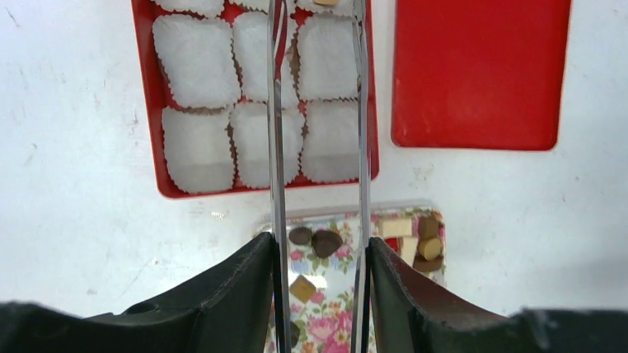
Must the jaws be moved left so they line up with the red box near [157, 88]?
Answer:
yes
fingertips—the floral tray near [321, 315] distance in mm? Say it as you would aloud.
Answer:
two hundred seventy-nine millimetres
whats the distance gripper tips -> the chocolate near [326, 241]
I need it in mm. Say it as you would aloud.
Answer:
two hundred thirty-two millimetres
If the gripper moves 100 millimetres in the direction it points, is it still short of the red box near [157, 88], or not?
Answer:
yes
